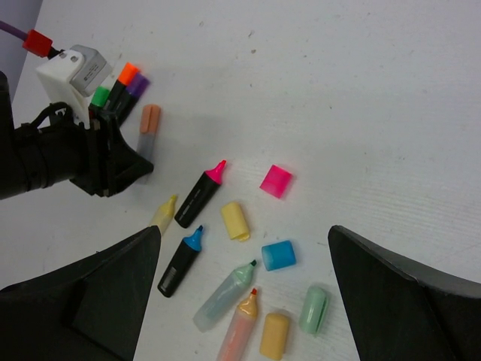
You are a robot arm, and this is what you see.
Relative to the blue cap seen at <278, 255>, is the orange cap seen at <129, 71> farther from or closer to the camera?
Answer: farther
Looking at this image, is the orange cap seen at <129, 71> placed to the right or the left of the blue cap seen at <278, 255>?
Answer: left
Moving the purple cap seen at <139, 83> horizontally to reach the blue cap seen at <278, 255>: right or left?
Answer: right
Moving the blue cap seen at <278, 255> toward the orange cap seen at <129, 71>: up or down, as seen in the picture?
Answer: up
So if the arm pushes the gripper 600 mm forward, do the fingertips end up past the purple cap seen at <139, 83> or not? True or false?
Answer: true
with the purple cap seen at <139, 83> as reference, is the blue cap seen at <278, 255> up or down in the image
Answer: down
